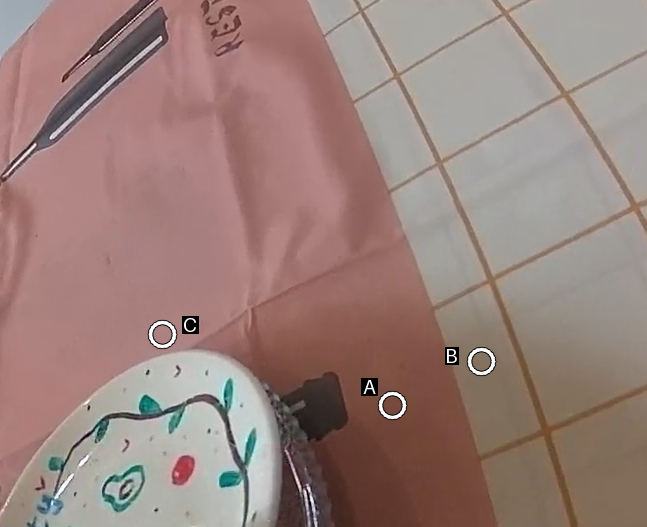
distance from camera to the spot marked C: 25.7 cm.
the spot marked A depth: 18.9 cm.
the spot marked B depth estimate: 17.9 cm.
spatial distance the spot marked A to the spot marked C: 11.0 cm.
